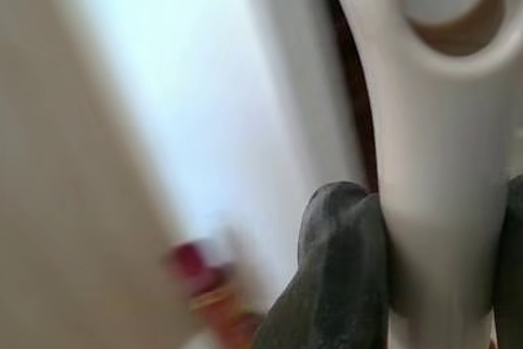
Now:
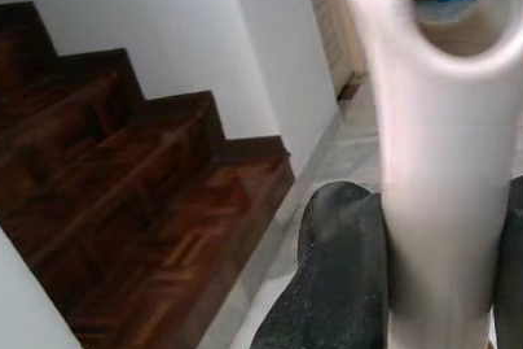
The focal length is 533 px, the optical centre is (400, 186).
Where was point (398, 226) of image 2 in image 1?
moved
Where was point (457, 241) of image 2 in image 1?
moved
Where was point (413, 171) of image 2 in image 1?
moved
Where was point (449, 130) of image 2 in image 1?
moved
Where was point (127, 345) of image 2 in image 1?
hidden
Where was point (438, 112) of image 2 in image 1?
moved
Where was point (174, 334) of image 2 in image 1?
hidden
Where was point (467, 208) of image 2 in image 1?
moved
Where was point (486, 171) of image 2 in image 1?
moved
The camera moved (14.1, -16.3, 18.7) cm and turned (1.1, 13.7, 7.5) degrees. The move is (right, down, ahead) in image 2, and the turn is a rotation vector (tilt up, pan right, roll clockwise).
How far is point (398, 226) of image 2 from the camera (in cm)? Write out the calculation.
Same point in image 1: it moved, so can't triangulate
Estimated depth ≈ 8.1 cm
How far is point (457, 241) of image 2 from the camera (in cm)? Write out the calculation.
Same point in image 1: it moved, so can't triangulate
Estimated depth ≈ 8.0 cm
